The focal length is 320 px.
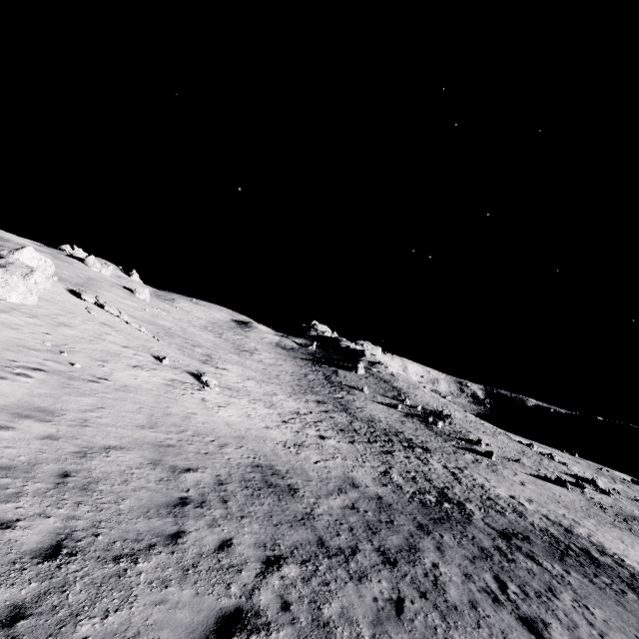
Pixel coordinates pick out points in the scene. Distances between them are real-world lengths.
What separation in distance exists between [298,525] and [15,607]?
6.90 meters

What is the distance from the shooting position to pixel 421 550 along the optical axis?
10852 mm

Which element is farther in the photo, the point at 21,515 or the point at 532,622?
the point at 532,622

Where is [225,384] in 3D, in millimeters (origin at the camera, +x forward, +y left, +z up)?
(27547, 8135, -5639)

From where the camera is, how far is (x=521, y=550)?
46.3 ft

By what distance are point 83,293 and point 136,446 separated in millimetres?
19237

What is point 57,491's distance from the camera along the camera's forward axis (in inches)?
270

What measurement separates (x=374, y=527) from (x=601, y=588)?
9.57m

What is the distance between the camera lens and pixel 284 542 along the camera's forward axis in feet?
27.5

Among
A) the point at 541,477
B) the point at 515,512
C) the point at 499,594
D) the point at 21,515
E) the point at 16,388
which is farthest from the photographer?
the point at 541,477

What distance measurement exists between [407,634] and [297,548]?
120 inches

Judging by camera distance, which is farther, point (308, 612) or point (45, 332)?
point (45, 332)

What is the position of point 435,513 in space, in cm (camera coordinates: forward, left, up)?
(1571, -572, -955)

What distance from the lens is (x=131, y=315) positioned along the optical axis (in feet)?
132

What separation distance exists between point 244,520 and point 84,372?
11587 mm

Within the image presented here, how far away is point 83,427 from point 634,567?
26.9m

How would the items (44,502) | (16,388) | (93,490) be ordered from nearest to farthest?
(44,502)
(93,490)
(16,388)

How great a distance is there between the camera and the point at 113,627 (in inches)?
173

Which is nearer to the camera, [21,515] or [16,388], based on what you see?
[21,515]

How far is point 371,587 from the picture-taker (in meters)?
7.63

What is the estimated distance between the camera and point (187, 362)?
1062 inches

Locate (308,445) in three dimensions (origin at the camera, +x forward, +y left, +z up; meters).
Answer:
(20.56, 0.74, -8.13)

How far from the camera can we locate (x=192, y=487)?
31.8ft
